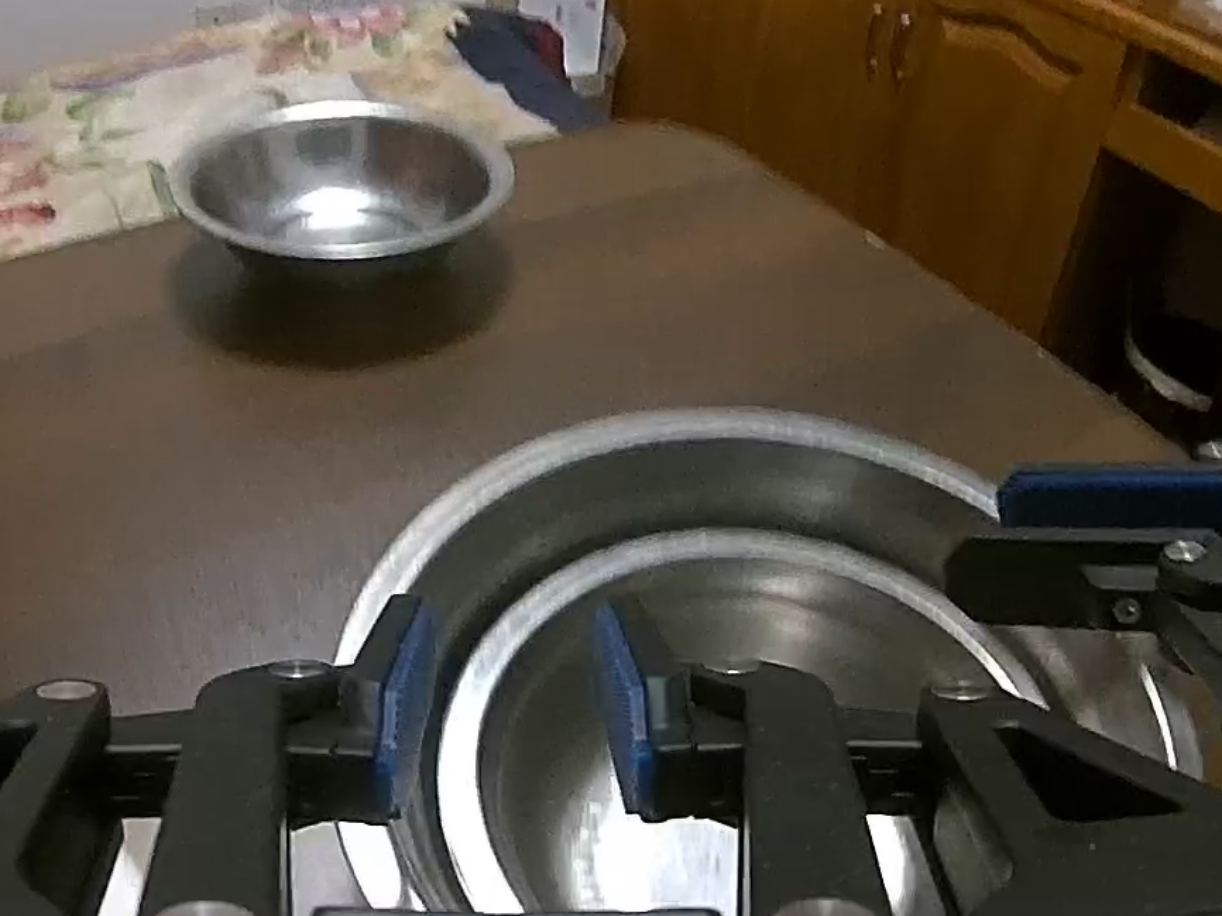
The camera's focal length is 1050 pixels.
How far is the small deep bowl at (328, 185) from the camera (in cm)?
40.9
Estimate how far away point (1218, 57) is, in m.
1.03
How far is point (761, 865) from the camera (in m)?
0.07
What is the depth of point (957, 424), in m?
0.36
